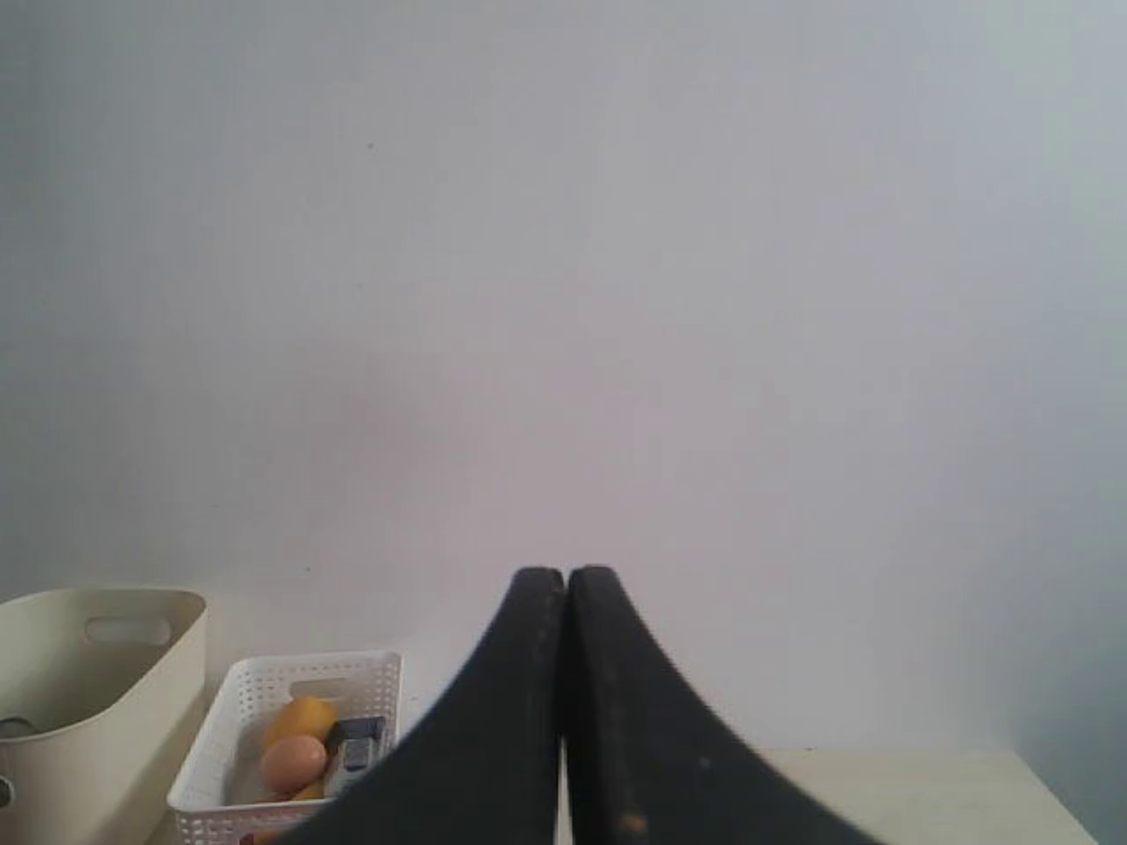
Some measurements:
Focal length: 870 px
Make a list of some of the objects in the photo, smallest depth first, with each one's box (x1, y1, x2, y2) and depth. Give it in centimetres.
white plastic basket: [167, 651, 401, 845], 66.6 cm
beige storage bin: [0, 590, 206, 845], 78.7 cm

